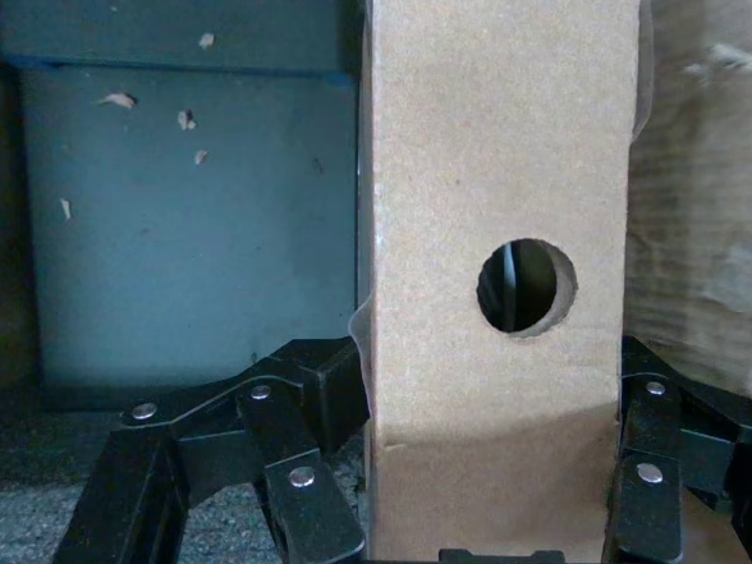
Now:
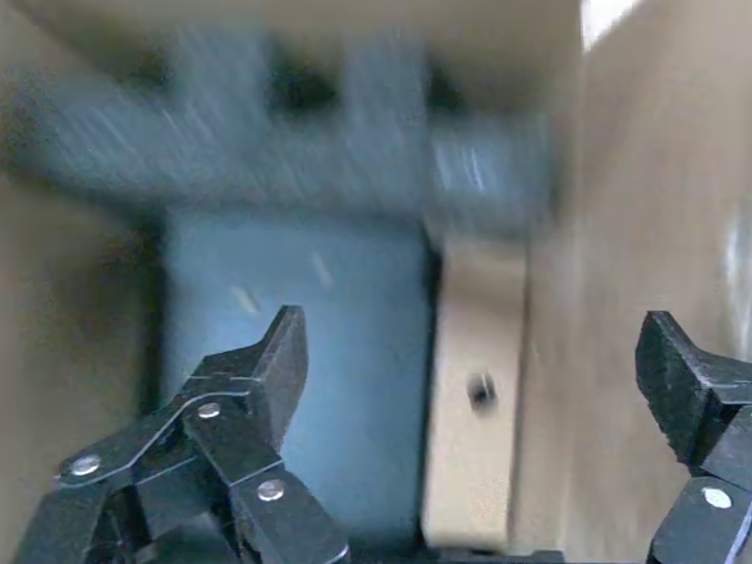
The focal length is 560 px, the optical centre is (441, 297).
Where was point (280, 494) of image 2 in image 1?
on the gripper
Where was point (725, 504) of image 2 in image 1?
on the gripper
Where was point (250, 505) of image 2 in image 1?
on the gripper
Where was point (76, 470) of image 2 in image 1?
on the gripper
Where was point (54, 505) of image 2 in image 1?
on the gripper
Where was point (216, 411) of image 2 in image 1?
on the gripper
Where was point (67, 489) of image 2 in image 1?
on the gripper
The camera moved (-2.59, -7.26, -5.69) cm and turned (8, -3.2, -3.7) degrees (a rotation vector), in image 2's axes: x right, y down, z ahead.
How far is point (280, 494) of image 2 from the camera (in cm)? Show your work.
In image 1: it moves with the camera, so can't triangulate
Depth ≈ 8.2 cm
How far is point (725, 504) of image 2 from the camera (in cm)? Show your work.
In image 1: it moves with the camera, so can't triangulate
Depth ≈ 7.9 cm
